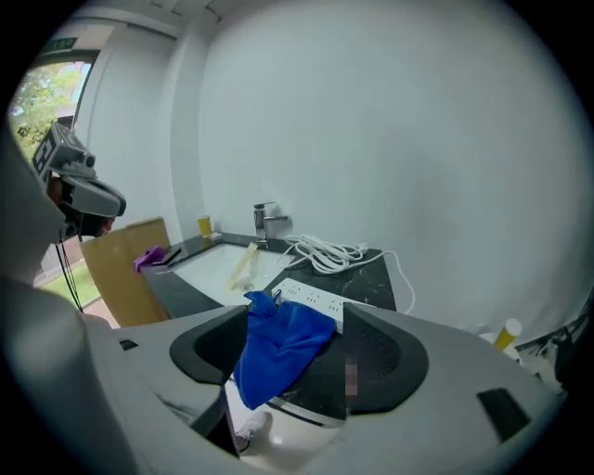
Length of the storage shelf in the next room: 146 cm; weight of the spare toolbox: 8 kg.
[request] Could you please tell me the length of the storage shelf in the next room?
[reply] The storage shelf in the next room is 146 cm long.
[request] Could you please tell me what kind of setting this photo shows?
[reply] It shows an indoor space with a sink set into a dark countertop against a pale wall.
[request] Need to know the nearer one: pixel column 351, row 121 or pixel column 204, row 237.
[reply] Pixel column 351, row 121.
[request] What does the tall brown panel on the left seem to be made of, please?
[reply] It seems to be made of cardboard or a similar brown board.
[request] Say how far the blue cloth located at column 277, row 349 is from pixel column 417, row 201.
[reply] 26.9 inches.
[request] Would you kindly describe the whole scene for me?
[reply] A dark counter with a white sink and a metal tap stands against a pale wall, with a coiled white cable and a white power strip on or near it. A blue cloth is in the foreground between dark, curved gripper parts, and a purple item lies at the left end of the counter. On the far left, there is a robotic-looking device in front of a bright opening with greenery outside.
[request] Order pixel column 306, row 164 and pixel column 417, row 201 by distance to the camera: which is closest?
[reply] Pixel column 417, row 201.
[request] How much greater is the camera distance to pixel column 259, row 308 than to the blue cloth located at column 277, row 349?
[reply] 2.3 inches.
